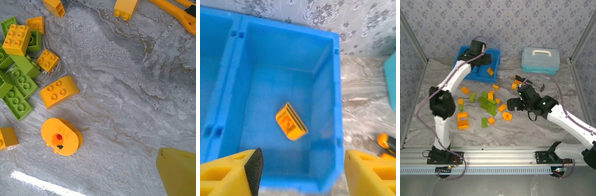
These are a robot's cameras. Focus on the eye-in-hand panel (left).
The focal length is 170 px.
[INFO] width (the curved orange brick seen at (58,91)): 3.2 centimetres
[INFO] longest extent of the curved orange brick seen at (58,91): 6.0 centimetres
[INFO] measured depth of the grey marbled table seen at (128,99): 26.1 centimetres
